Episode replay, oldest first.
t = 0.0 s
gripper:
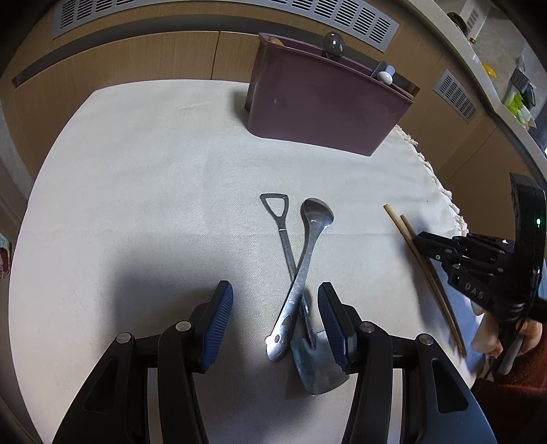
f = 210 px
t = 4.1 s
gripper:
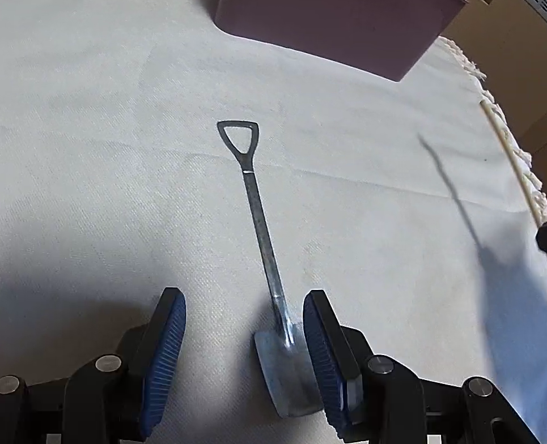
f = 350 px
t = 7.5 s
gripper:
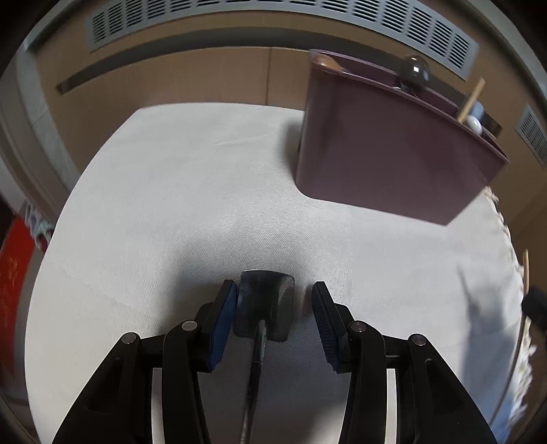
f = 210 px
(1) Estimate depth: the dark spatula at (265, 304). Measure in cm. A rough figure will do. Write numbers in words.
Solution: eleven centimetres
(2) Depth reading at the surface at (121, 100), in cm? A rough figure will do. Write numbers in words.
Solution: twenty-three centimetres
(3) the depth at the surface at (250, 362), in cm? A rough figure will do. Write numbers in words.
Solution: ten centimetres
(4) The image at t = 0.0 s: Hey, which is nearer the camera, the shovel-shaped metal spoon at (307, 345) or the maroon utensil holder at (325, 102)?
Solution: the shovel-shaped metal spoon
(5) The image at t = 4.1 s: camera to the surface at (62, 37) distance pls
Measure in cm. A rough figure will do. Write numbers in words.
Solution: seventeen centimetres
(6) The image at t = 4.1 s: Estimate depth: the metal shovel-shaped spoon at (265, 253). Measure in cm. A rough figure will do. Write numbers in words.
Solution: sixteen centimetres
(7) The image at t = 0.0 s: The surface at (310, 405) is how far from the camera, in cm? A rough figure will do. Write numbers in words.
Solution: ten centimetres
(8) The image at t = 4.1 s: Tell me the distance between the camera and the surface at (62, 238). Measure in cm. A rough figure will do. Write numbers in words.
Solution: thirteen centimetres
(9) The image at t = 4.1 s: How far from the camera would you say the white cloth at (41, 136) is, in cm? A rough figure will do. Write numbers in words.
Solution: fourteen centimetres
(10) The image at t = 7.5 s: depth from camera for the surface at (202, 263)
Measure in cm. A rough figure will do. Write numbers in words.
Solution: thirteen centimetres
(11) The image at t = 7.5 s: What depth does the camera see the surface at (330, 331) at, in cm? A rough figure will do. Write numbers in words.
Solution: eight centimetres
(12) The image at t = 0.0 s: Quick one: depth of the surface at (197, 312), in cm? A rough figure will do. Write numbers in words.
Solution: nine centimetres
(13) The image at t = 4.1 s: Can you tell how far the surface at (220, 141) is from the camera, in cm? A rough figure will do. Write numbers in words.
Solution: eighteen centimetres
